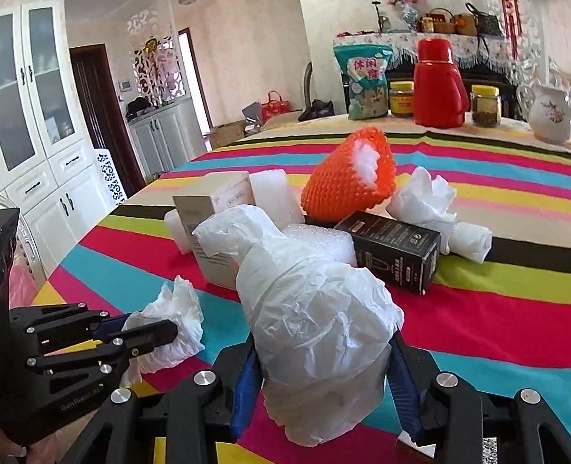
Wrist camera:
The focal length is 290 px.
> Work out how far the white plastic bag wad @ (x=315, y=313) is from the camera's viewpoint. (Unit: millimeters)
83 millimeters.
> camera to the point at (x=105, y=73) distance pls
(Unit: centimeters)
254.6 centimeters.
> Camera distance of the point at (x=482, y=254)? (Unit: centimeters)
21.1 centimeters.
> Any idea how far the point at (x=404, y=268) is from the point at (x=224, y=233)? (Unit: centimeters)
13.9 centimeters.
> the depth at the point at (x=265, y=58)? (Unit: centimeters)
356.9 centimeters.
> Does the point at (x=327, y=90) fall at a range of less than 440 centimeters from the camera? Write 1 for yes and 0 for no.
1
